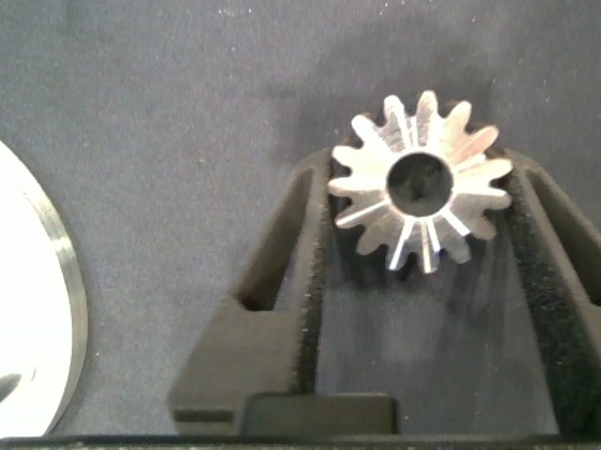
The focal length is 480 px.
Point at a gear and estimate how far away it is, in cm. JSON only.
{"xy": [418, 188], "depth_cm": 12.0}
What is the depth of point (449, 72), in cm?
12.9
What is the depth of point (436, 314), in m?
0.142
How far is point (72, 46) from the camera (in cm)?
13.2
